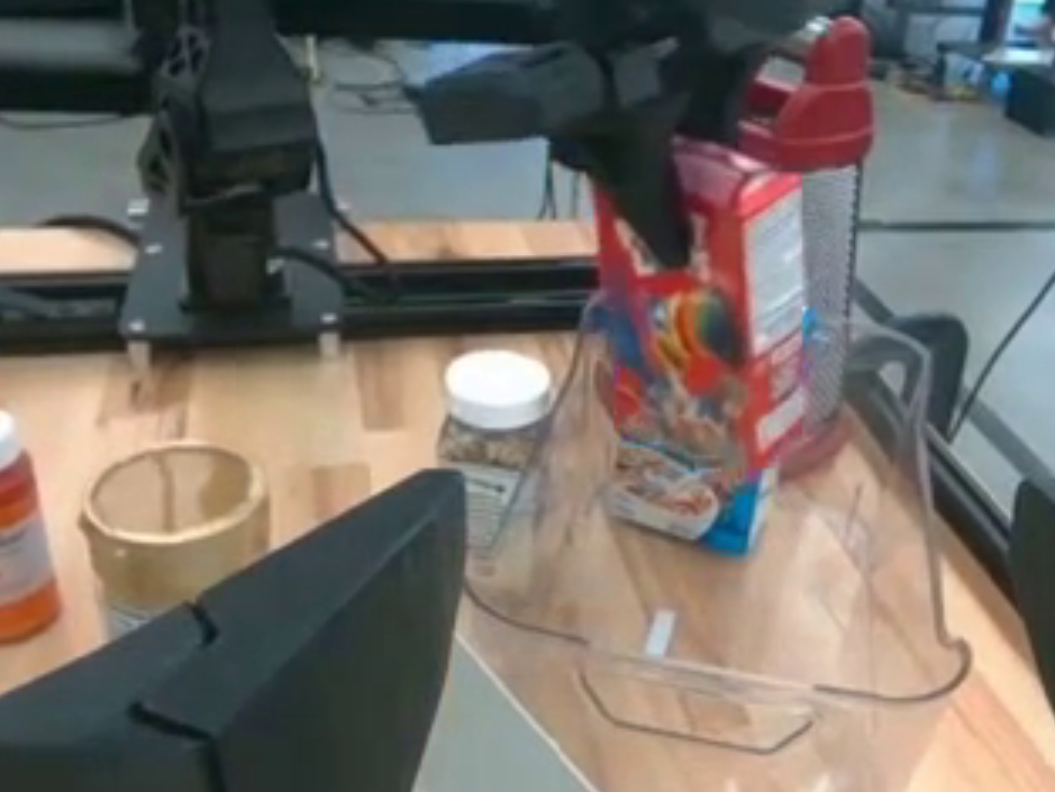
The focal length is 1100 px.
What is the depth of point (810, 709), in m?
0.340
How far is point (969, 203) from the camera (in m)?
3.470
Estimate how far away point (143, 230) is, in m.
0.731
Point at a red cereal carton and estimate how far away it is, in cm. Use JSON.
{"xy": [702, 321], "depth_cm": 43.0}
